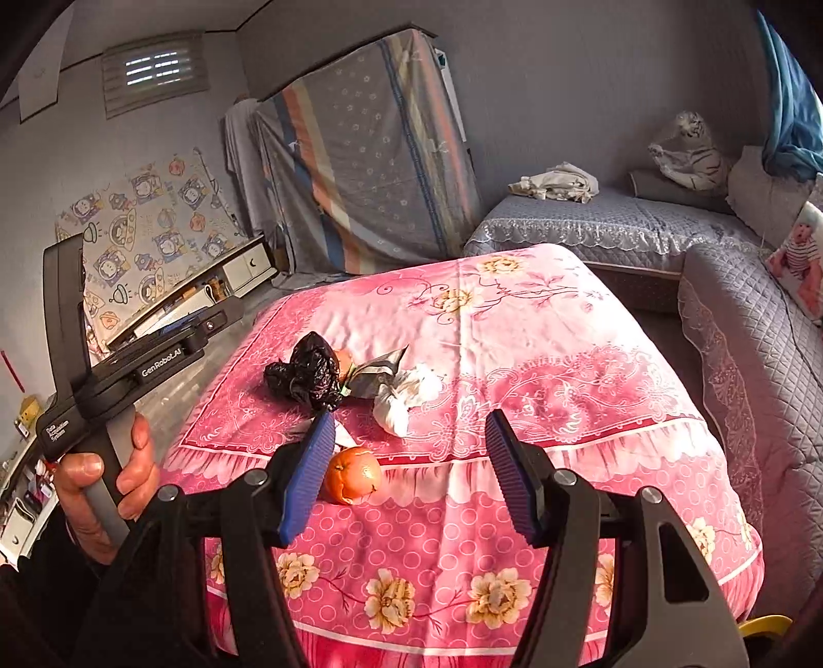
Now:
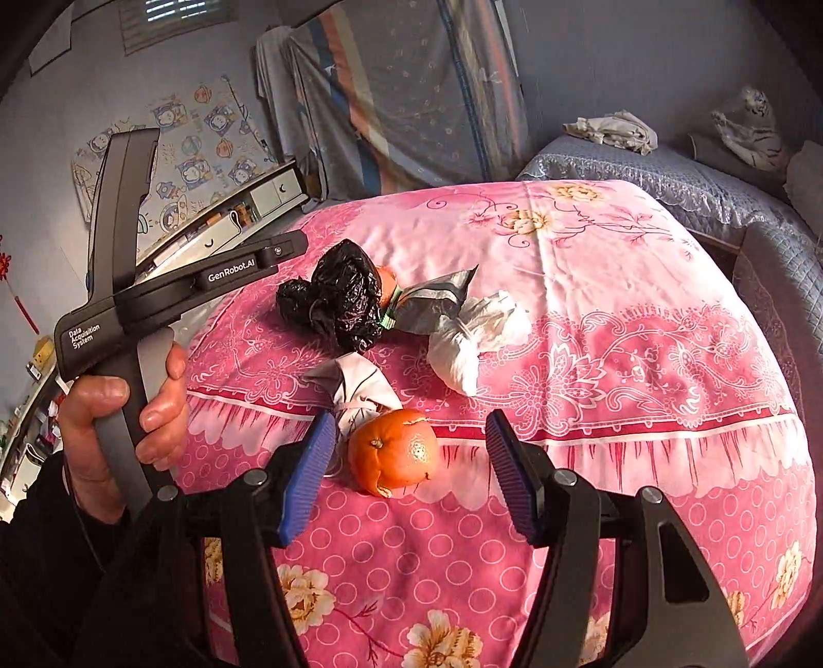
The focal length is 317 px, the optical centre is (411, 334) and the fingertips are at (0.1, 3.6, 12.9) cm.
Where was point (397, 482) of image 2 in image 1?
[355, 492]
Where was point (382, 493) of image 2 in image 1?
[346, 501]
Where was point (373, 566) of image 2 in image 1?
[342, 547]
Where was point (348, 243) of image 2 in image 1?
[314, 335]
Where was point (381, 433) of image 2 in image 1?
[342, 460]
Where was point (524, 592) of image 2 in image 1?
[439, 554]
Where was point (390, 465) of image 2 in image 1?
[348, 480]
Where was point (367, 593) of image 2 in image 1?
[339, 563]
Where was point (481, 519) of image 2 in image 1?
[410, 511]
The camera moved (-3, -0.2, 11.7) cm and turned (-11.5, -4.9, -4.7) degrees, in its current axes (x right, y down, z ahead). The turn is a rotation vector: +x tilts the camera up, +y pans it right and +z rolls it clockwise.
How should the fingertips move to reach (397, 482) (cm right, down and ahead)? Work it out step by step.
Same point in image 1: (355, 492)
Lens distortion: too large to triangulate
Estimated depth ≈ 17.3 cm
Right of the camera ≈ -0.8 cm
Down from the camera ≈ 8.8 cm
Offset = (right, down, depth) - fingertips = (-0.8, 8.8, 17.3) - (0.1, 3.6, 12.9) = (-0.9, 5.2, 4.4) cm
Is that point where the fingertips would close? no
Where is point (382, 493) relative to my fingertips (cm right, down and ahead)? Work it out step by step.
Same point in image 1: (346, 501)
Lens distortion: too large to triangulate
Estimated depth ≈ 17.7 cm
Right of the camera ≈ -1.8 cm
Down from the camera ≈ 9.8 cm
Offset = (right, down, depth) - fingertips = (-1.8, 9.8, 17.7) - (0.1, 3.6, 12.9) = (-1.9, 6.2, 4.8) cm
Is that point where the fingertips would close? no
